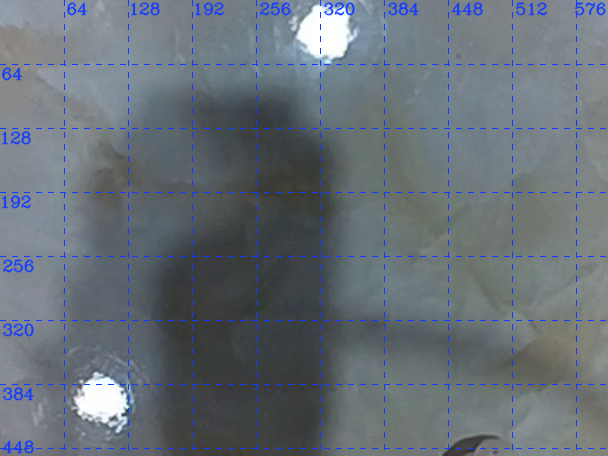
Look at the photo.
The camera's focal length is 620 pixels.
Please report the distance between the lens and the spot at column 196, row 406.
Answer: ~98 millimeters
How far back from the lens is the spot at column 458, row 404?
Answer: ~100 millimeters
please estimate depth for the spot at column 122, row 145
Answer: ~91 millimeters
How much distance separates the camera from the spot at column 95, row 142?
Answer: ~91 millimeters
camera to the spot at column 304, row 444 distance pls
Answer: ~100 millimeters
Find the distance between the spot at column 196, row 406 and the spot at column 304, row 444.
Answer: ~19 millimeters
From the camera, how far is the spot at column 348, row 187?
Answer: ~94 millimeters
